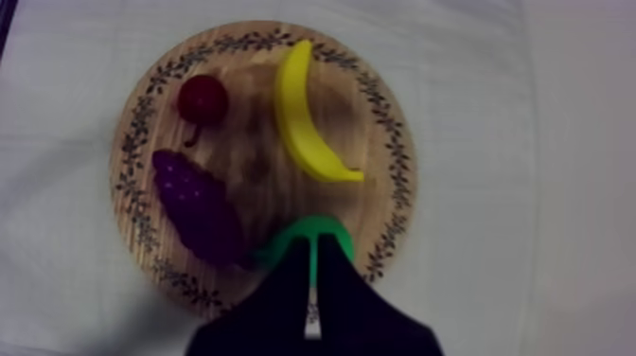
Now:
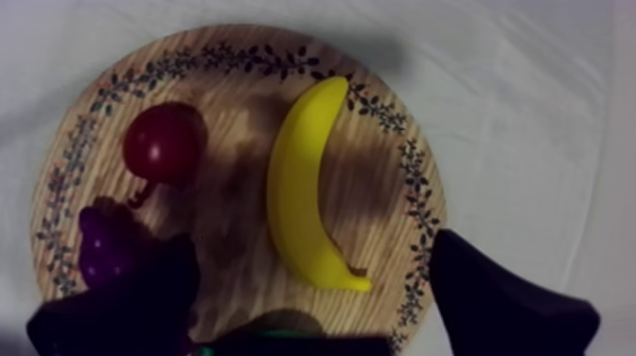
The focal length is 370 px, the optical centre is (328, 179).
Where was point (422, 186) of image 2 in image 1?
[381, 101]
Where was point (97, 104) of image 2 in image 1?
[150, 88]
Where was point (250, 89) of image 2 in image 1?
[250, 61]
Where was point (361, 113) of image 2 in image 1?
[325, 61]
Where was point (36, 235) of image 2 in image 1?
[115, 187]
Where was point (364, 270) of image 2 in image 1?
[357, 167]
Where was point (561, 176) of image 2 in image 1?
[495, 82]
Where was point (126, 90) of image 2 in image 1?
[169, 75]
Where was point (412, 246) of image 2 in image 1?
[386, 145]
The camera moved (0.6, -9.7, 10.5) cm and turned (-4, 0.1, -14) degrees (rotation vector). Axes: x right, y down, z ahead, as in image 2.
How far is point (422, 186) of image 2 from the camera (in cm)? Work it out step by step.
Match in image 1: (381, 101)
Lens distortion: small
Corrected for the turn = (381, 101) rotated by (4, -0.1, 14) degrees = (402, 89)
Disparity in y = 89 - 186 = -97 px
Pixels from centre = 89 - 179 = -90 px
Depth = (focal length · move down - pixels from centre · move ahead) / disparity = (370 · (-9.7) - (-90) · 10.5) / (-97) = (-3589 - (-945)) / (-97) = -2644 / (-97) = 27.3 cm
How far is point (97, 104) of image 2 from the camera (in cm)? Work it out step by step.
Match in image 1: (150, 88)
Lens distortion: too large to triangulate
Depth by eye ≈ 19.5 cm
